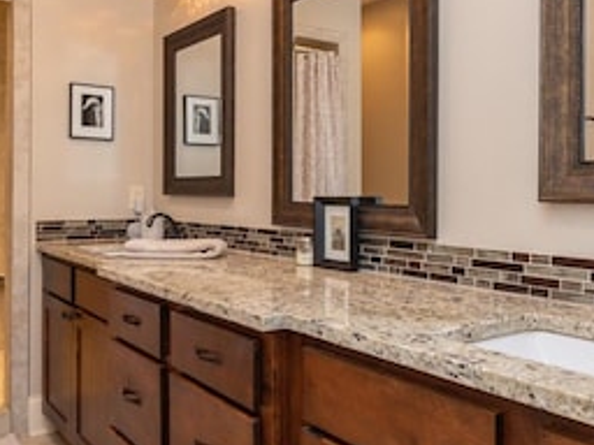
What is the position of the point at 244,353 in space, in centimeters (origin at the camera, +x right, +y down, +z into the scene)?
(-11, 27, 125)

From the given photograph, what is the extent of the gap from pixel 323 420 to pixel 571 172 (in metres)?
0.76

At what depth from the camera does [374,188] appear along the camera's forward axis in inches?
73.3

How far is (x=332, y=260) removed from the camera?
1953 millimetres

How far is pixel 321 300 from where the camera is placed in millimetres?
1391

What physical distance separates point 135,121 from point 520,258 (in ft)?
7.28

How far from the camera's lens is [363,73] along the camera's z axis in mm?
1894

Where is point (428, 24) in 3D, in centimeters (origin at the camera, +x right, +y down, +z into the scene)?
(35, -54, 164)

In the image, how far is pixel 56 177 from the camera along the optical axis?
9.51 ft

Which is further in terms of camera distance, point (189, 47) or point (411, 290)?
point (189, 47)

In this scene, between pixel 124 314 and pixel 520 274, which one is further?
pixel 124 314

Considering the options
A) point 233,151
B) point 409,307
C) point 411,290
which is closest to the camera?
point 409,307

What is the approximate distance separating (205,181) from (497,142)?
1507mm

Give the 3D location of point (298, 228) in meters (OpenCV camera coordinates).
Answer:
(0.00, 0.02, 2.22)

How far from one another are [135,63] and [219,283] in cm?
190

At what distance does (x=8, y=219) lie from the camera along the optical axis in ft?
9.30

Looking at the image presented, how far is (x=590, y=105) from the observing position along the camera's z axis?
1.32 metres

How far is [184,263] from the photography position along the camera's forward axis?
2163 millimetres

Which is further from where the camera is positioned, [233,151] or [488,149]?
[233,151]

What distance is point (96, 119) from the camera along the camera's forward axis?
9.80ft

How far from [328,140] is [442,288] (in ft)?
2.29

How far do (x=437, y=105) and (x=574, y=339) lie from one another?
29.0 inches

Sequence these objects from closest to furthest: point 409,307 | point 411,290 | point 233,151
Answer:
1. point 409,307
2. point 411,290
3. point 233,151
